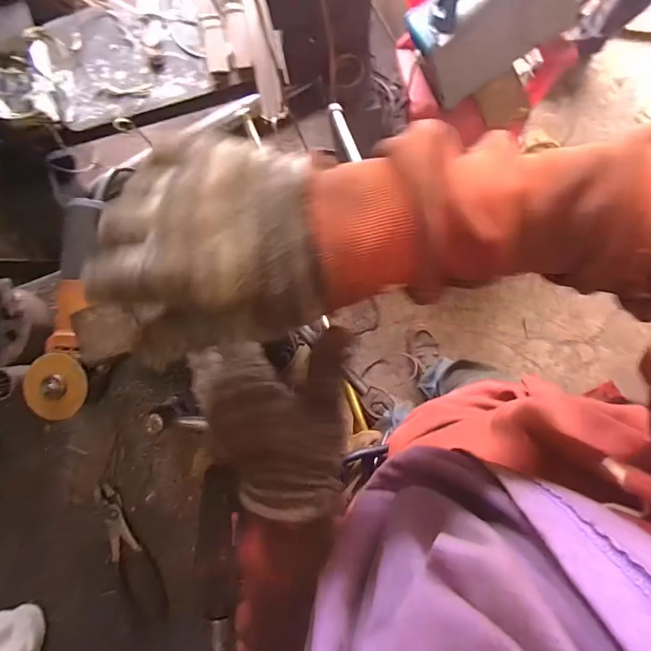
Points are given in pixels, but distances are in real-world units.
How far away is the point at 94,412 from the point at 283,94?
872mm

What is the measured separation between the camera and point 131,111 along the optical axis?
104.0 centimetres

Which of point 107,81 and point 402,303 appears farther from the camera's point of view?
point 402,303

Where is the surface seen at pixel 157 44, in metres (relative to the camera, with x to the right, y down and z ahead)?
(-0.428, -0.717, 1.032)

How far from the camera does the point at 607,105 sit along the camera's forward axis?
1.325 meters

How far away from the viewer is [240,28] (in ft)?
3.353

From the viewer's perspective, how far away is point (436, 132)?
21.3cm

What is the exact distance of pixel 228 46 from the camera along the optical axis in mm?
1028

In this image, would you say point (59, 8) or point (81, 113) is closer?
point (81, 113)

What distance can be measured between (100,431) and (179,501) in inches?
5.76

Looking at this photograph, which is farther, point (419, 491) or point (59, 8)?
point (59, 8)

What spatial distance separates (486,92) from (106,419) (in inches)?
51.73

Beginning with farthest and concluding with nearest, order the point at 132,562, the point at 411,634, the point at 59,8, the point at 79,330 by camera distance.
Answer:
the point at 59,8 > the point at 132,562 > the point at 79,330 > the point at 411,634

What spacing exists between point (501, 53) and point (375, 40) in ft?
1.406

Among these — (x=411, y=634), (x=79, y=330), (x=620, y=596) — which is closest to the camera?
(x=620, y=596)

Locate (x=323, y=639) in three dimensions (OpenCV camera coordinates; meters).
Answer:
(-0.001, 0.169, 0.218)

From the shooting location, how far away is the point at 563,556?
173mm

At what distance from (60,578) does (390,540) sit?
21.01 inches

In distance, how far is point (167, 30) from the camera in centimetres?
102.5

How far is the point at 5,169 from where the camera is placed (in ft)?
4.087

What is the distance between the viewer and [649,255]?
199 mm

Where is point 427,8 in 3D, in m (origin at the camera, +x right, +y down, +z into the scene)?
(0.242, -0.750, 0.957)

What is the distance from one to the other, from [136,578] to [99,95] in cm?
109.3
